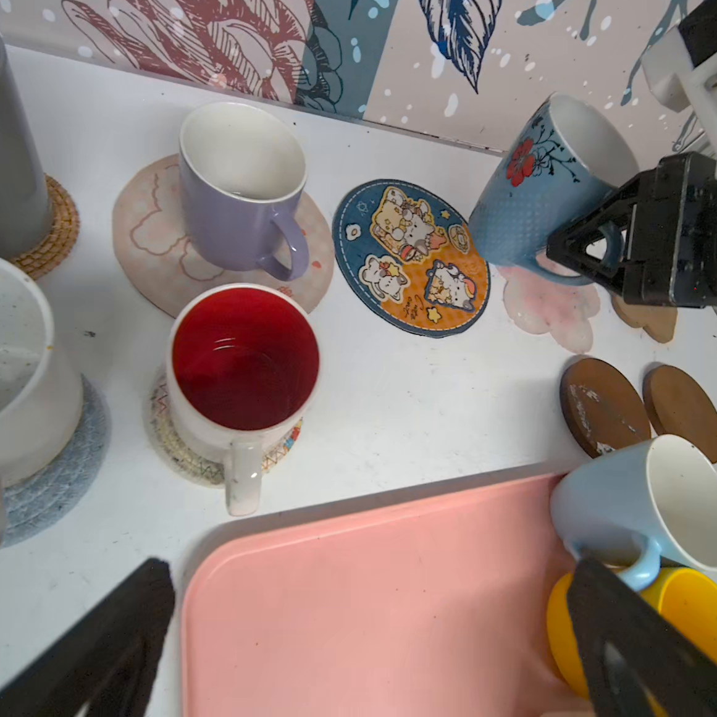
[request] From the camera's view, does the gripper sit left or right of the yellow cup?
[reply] left
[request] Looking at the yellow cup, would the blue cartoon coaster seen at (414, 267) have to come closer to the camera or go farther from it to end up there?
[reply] closer
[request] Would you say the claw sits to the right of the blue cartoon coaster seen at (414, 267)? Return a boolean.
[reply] false
